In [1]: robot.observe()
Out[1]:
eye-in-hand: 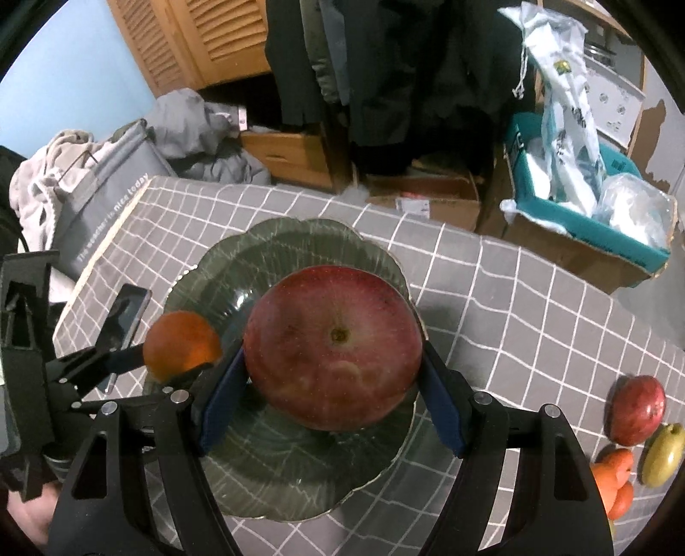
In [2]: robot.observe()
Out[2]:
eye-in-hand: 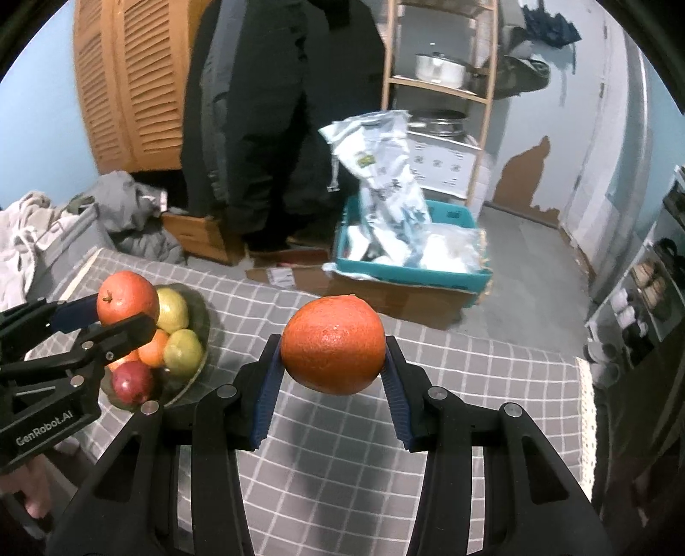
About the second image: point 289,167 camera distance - 648 millimeters
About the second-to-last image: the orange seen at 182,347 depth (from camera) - 162 millimeters
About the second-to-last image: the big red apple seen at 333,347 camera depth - 86 millimeters
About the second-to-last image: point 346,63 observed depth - 327 millimeters
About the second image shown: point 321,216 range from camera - 697 millimeters
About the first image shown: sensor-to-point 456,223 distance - 557 millimeters
